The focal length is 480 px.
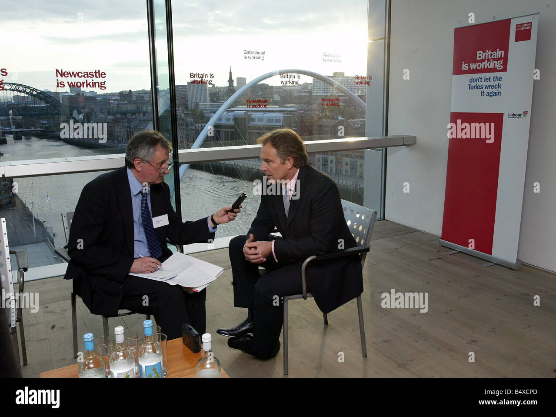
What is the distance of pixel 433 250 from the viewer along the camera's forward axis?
4.57 m

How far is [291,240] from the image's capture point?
259 centimetres

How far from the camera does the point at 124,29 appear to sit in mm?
3892

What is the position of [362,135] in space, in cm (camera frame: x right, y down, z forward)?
(98, -84, 556)

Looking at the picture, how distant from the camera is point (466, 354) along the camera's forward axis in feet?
9.05

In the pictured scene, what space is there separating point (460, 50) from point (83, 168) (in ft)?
10.9

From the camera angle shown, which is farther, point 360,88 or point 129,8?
point 360,88

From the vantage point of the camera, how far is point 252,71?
4511mm

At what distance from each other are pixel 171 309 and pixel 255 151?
2219 mm

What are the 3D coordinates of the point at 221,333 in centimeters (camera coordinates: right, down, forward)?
(-34, 75, 287)

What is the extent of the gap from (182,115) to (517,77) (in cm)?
278

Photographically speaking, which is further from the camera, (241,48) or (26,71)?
(241,48)

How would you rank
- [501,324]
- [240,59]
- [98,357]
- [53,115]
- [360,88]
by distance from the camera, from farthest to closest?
[360,88]
[240,59]
[53,115]
[501,324]
[98,357]

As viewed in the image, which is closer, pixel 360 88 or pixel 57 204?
pixel 57 204

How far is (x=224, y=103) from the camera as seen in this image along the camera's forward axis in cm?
444

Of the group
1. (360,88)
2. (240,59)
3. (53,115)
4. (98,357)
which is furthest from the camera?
(360,88)

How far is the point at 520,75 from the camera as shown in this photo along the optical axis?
12.4 ft

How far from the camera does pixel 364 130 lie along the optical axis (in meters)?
5.58

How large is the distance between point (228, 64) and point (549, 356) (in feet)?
11.1

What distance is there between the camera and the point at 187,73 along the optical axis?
420 cm

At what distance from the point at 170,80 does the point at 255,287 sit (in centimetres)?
229

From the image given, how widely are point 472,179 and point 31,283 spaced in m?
3.87

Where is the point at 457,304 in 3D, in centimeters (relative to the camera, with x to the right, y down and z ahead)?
(128, 68, 342)
